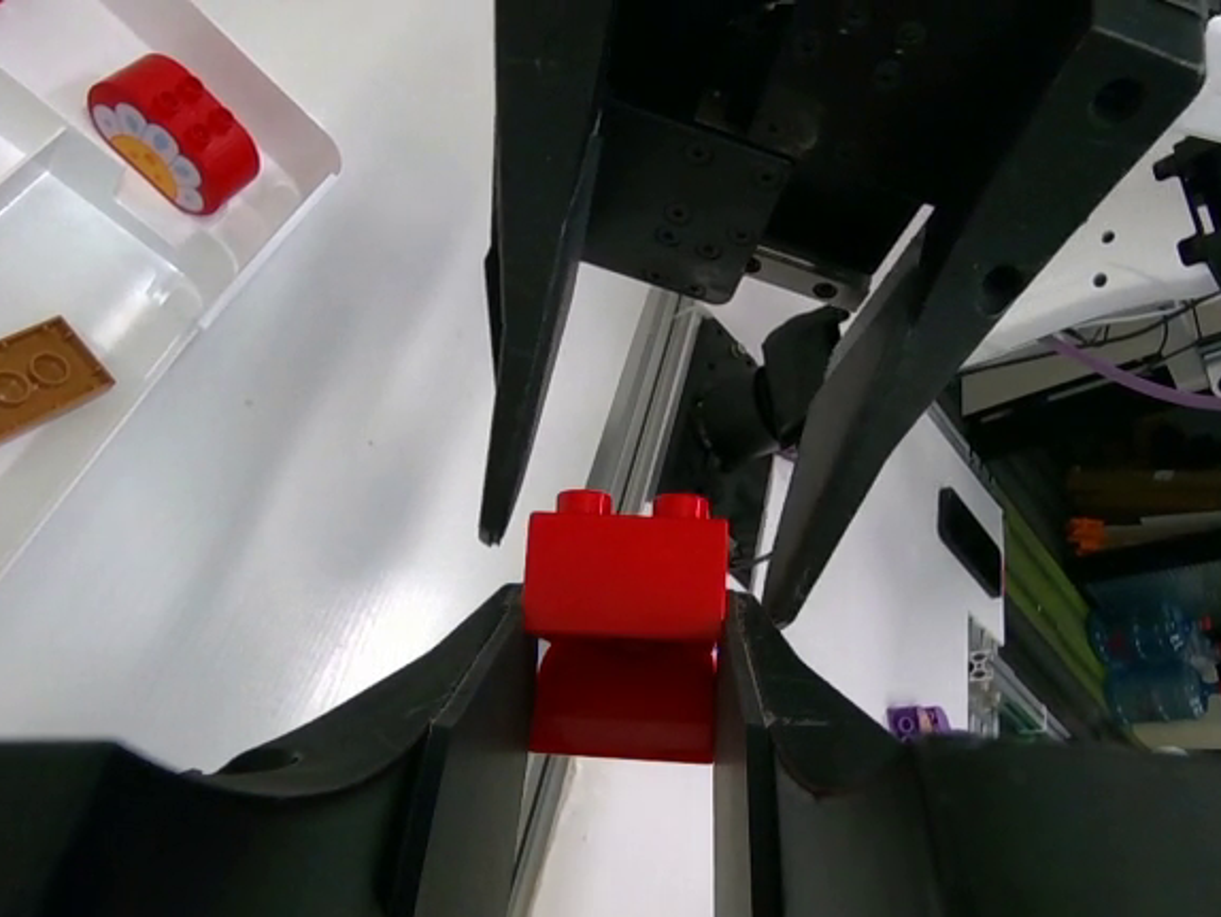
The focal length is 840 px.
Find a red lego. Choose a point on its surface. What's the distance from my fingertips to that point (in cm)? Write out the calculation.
Where the fingertips would meet: pixel (610, 612), depth ≈ 14.9 cm
Red lego: pixel (160, 118), depth ≈ 35.1 cm
Ahead = object depth − fingertip depth = 35.1 − 14.9 = 20.2 cm
Right of the fingertips ≈ -20.0 cm
Down from the fingertips ≈ -18.7 cm
Distance = √(ahead² + right² + down²) = √(20.2² + (-20.0)² + (-18.7)²) = 34.0 cm
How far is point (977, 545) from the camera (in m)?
1.005
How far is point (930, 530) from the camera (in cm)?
92.8
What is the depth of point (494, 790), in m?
0.108
